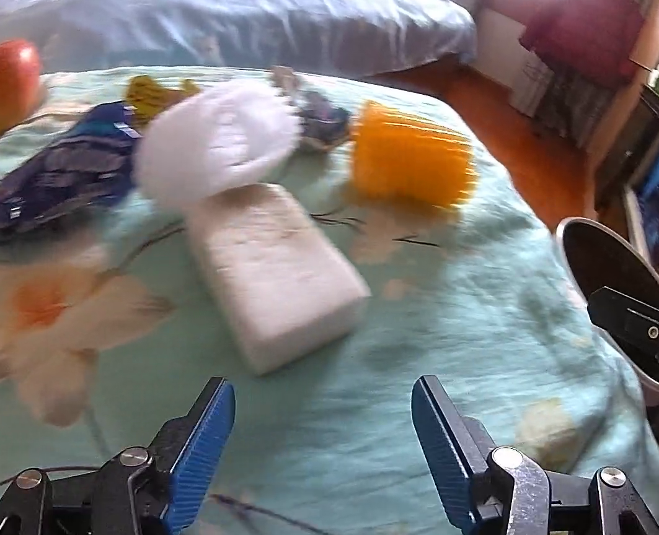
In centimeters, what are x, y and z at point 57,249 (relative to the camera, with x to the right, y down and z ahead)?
(-13.9, -1.1, 16.1)

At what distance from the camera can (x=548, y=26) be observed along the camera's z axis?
1.57m

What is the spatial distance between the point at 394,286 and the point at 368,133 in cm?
8.6

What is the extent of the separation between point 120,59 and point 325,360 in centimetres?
44.6

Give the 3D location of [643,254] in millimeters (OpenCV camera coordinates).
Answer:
(735, -41, 673)

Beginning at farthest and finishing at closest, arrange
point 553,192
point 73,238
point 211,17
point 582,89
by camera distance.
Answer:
1. point 582,89
2. point 553,192
3. point 211,17
4. point 73,238

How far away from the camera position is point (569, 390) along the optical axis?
0.525 feet

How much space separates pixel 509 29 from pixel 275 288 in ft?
8.84

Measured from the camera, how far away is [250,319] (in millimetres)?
126

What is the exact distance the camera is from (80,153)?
0.15m

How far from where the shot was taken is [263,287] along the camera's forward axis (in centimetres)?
13.3

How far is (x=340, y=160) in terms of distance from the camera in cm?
25.7

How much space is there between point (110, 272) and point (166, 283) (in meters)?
0.03

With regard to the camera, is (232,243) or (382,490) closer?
(382,490)

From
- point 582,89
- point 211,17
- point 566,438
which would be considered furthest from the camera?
point 582,89

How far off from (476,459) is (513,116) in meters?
2.39

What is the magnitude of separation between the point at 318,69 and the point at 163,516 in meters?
0.81

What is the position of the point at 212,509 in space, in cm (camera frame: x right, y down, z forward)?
(-3.8, 8.0, 10.4)

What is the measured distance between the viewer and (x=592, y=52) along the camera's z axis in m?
1.43

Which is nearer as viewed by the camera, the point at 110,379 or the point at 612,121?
the point at 110,379

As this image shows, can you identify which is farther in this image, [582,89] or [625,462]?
[582,89]

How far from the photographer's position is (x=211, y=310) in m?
0.16

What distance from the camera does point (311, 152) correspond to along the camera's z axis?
0.26m
